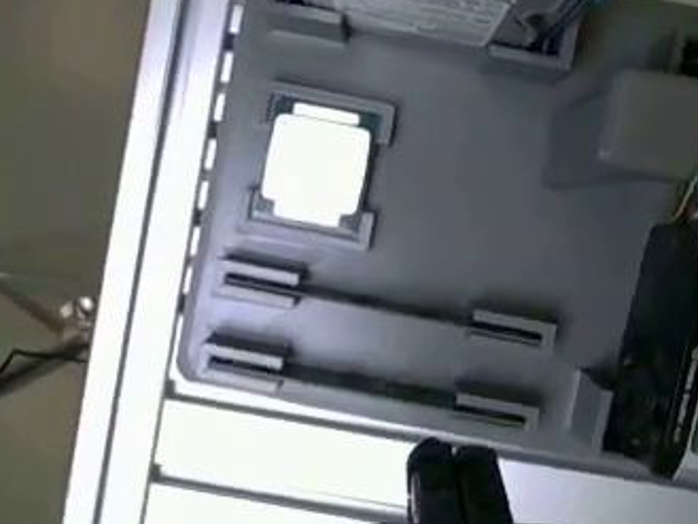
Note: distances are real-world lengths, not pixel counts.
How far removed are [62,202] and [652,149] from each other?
1120 mm

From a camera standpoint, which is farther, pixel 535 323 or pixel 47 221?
pixel 47 221

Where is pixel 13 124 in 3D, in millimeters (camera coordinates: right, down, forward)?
(-488, -202, 1232)

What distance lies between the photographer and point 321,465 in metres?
0.383

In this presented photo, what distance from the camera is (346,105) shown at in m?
0.357

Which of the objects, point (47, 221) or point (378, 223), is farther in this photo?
point (47, 221)

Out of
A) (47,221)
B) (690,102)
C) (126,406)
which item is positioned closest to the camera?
(690,102)

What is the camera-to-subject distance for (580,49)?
0.359m

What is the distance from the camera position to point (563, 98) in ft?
1.185

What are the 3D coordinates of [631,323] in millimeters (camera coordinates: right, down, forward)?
(116, 25, 339)

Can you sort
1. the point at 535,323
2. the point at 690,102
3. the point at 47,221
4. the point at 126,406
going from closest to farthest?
the point at 690,102 → the point at 535,323 → the point at 126,406 → the point at 47,221

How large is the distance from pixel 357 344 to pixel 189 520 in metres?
0.114

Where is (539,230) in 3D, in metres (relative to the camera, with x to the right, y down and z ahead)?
(0.084, -0.014, 0.364)

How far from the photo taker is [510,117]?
363 mm

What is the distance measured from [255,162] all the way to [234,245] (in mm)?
37

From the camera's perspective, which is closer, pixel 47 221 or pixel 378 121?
pixel 378 121

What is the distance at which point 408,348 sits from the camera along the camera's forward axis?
0.368m

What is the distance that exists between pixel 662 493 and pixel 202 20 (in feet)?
0.979

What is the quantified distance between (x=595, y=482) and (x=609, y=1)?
216mm

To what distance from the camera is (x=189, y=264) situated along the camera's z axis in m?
0.384

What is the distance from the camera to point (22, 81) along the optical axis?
48.43 inches

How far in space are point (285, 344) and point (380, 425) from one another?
2.25 inches

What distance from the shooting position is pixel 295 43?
1.202ft
